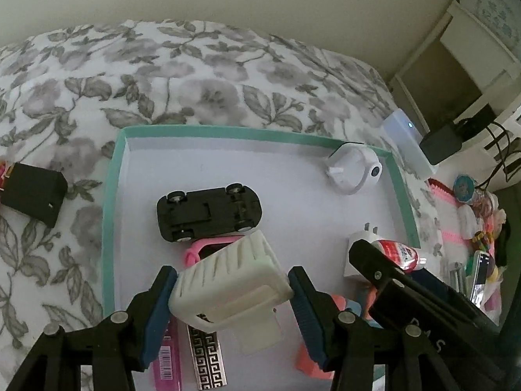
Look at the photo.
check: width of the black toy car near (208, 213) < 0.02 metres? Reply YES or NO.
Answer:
NO
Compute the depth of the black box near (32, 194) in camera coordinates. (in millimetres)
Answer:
136 millimetres, roughly.
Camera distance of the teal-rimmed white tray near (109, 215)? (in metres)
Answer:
0.150 metres or so.
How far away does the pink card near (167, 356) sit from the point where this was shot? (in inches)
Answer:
Its depth is about 5.4 inches.
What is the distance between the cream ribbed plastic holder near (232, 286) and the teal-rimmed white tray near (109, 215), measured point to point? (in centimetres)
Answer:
roughly 10.5 centimetres
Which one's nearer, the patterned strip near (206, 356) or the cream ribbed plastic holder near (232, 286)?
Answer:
The cream ribbed plastic holder is closer.
